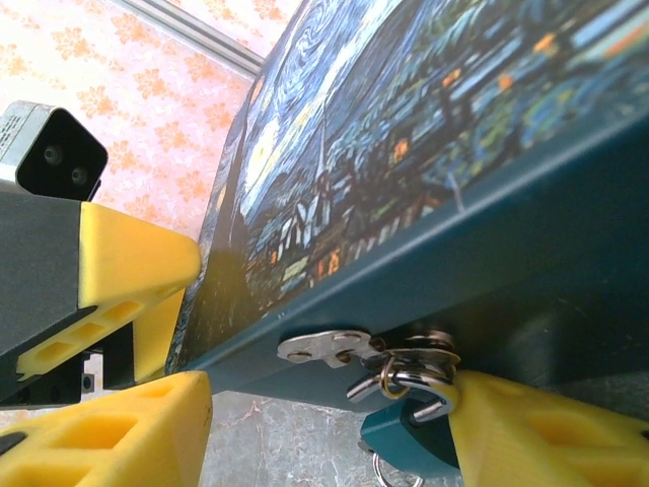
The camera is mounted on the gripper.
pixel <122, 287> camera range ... 4.7 inches.
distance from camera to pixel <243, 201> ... 4.7 inches.
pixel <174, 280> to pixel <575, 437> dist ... 4.5 inches.
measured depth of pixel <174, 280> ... 5.1 inches.
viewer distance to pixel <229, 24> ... 26.9 inches.
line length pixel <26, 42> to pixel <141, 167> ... 9.5 inches.
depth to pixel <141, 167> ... 26.6 inches.
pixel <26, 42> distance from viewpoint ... 23.7 inches.
